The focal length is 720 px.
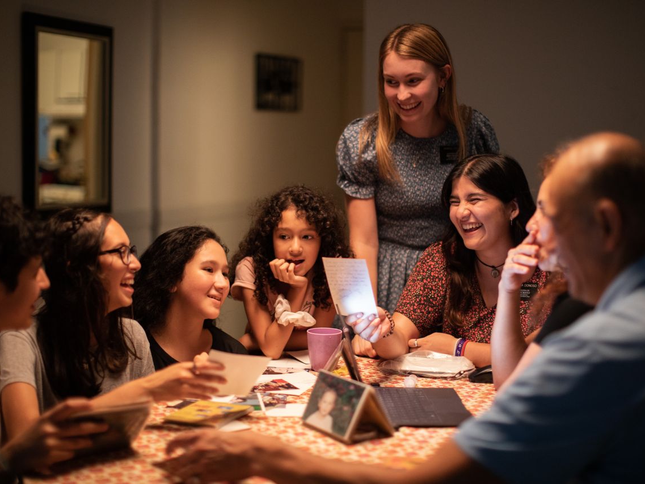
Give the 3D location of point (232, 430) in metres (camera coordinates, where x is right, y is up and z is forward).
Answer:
(-0.21, -0.44, 1.69)

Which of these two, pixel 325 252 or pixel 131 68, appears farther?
pixel 131 68

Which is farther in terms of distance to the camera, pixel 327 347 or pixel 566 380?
pixel 327 347

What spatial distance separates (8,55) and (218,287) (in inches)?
92.1

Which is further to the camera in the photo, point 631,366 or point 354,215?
point 354,215

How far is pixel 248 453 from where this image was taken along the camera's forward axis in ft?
4.45

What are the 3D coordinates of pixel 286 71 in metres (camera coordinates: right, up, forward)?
(-0.30, 1.45, 6.15)

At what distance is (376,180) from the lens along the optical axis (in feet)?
10.0

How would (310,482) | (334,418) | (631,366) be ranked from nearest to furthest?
1. (631,366)
2. (310,482)
3. (334,418)

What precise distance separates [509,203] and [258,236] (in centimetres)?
94

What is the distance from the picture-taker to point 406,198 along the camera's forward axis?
3005mm

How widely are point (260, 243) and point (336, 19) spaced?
4.54m

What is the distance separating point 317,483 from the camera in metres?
1.29

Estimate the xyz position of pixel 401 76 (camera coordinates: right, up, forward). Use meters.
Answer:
(0.31, 0.65, 2.85)

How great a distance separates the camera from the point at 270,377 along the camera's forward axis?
2.15 m

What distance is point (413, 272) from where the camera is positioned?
8.87ft

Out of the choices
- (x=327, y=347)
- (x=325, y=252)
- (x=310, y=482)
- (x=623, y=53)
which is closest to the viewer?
(x=310, y=482)

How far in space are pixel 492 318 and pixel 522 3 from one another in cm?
233

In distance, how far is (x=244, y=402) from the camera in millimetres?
1883

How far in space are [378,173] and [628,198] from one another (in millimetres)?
1975

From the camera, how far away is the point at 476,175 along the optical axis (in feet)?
8.39

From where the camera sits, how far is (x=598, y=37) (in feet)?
13.0

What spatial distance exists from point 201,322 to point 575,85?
107 inches
